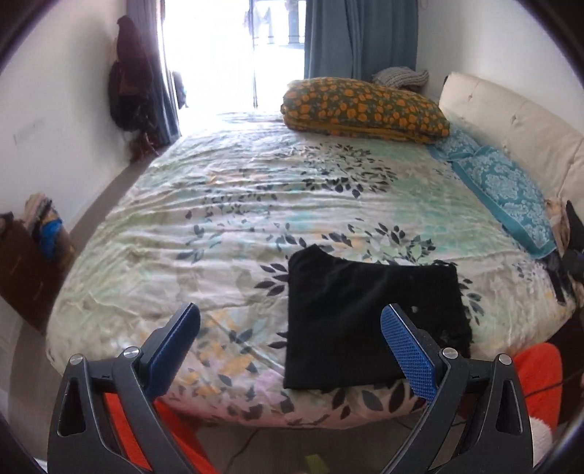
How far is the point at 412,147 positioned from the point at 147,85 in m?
2.41

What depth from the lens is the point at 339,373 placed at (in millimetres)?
266

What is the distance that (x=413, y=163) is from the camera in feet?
2.85

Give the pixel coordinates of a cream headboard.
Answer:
[511,124]

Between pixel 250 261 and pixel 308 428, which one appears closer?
pixel 308 428

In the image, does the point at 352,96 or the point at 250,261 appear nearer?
the point at 250,261

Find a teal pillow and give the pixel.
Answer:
(500, 189)

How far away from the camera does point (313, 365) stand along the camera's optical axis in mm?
276

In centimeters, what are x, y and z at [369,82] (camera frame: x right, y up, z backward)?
(86.2, 171.1, -185.9)

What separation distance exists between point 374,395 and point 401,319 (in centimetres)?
27.3

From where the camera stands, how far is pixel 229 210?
1.959ft

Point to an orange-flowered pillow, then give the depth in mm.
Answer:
[365,109], 934 mm

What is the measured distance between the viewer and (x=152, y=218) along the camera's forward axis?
57.9 cm

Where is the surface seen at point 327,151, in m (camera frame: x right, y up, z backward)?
(0.171, 0.396, -0.922)

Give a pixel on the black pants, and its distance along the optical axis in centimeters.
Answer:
[368, 317], 31.6 centimeters

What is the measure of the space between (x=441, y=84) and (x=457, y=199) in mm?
1685

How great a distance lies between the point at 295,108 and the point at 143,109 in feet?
6.20

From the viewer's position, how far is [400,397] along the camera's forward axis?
0.840ft

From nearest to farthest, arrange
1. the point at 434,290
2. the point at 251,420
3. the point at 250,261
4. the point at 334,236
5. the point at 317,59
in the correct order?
the point at 251,420, the point at 434,290, the point at 250,261, the point at 334,236, the point at 317,59

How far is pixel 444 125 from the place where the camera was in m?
0.91

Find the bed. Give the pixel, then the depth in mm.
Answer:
[255,204], 614 mm

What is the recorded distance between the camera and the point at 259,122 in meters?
1.23
